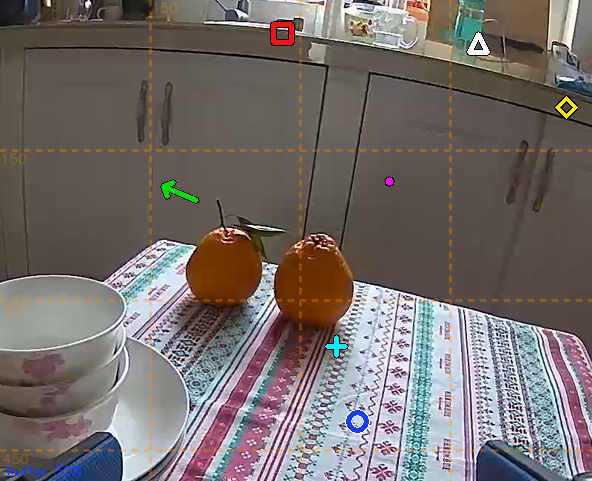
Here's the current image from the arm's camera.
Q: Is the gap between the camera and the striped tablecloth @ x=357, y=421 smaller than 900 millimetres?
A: Yes.
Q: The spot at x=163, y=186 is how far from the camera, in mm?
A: 1262
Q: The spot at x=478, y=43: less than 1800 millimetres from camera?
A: Yes.
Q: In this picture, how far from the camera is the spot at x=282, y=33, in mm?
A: 1082
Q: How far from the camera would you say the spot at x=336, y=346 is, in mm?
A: 534
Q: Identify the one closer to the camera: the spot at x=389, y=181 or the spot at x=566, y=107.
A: spot at x=566, y=107
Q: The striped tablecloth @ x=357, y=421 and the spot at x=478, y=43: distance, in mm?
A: 1176
